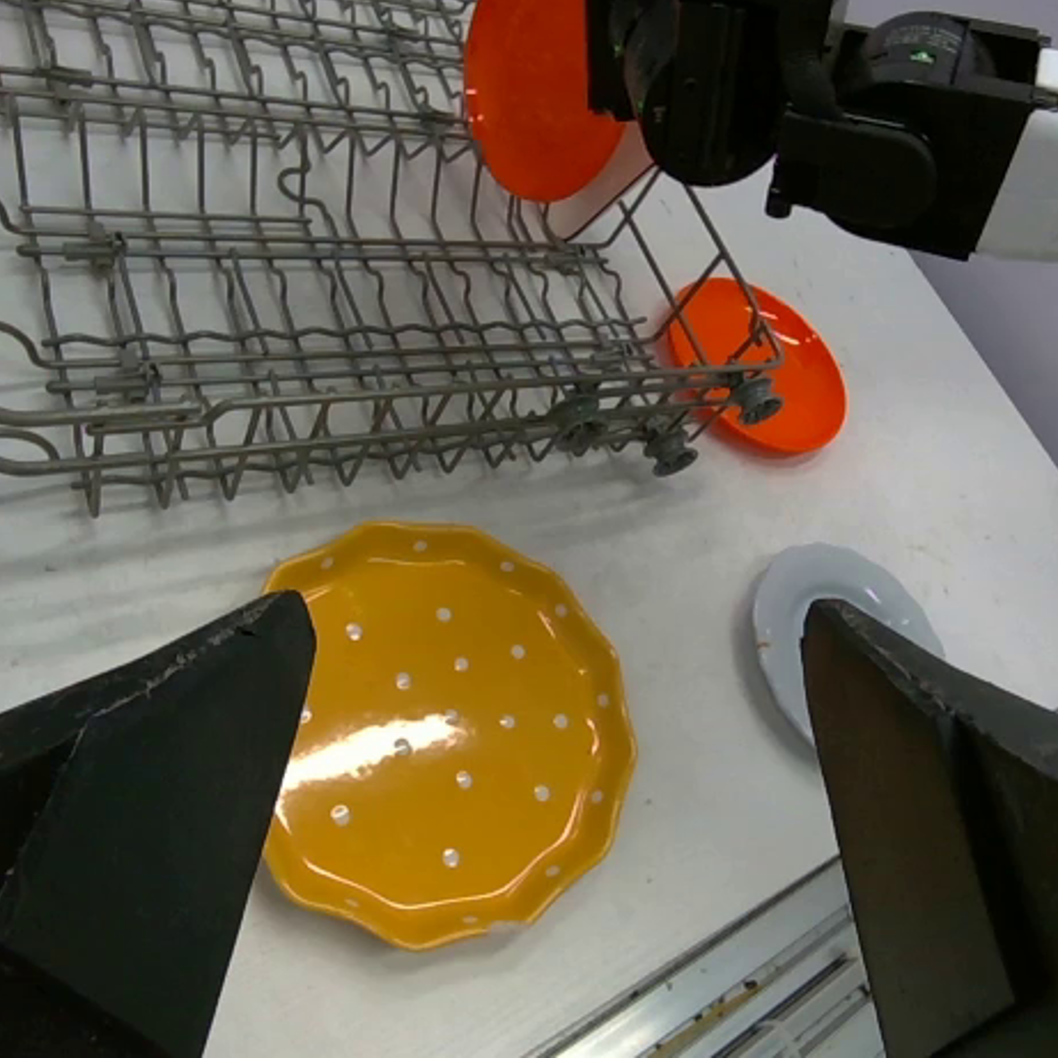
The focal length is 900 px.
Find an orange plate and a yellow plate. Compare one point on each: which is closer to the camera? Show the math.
Orange plate: pixel (538, 129), depth ≈ 56.0 cm
Yellow plate: pixel (467, 749), depth ≈ 41.8 cm
Depths: 41.8 < 56.0
Closer: yellow plate
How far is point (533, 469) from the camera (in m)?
0.528
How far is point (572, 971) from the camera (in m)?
0.400
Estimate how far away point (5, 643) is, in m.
0.361
